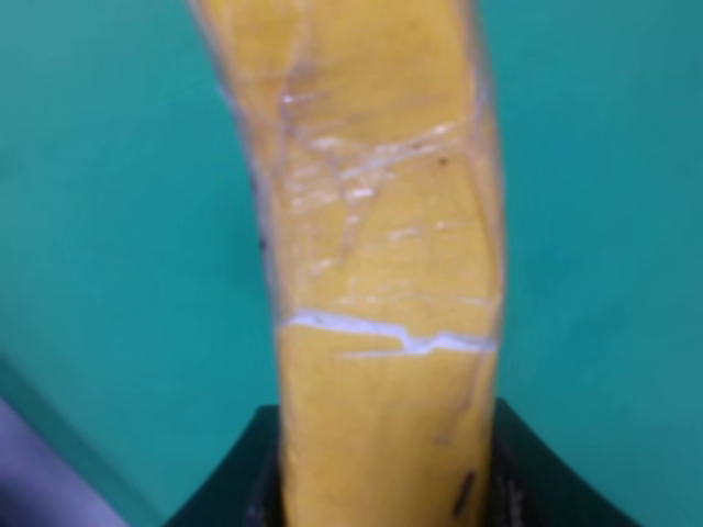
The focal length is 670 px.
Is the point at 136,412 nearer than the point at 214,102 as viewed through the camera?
No

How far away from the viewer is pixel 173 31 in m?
0.286

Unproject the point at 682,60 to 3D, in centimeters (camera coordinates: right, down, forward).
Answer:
(14.3, -8.9, 29.4)

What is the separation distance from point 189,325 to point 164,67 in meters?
0.114

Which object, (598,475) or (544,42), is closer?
(544,42)

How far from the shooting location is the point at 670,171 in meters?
0.301

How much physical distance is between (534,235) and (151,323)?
0.178 meters

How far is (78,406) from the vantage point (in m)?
0.310

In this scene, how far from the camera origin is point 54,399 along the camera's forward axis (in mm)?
309

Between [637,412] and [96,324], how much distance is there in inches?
10.01

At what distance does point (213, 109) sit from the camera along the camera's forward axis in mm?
291

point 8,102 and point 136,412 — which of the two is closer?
point 8,102

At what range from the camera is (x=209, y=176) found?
0.969 feet

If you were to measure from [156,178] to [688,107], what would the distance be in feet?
0.773

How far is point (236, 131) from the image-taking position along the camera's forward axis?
29.2cm

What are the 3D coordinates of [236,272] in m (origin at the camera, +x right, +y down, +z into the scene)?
(-0.053, 0.004, 0.302)

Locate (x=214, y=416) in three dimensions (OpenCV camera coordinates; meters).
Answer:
(-0.065, 0.071, 0.313)

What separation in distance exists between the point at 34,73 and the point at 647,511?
1.130 ft

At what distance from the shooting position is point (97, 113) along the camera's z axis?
29.0cm

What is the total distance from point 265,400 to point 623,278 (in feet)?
0.571

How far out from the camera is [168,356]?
308 millimetres
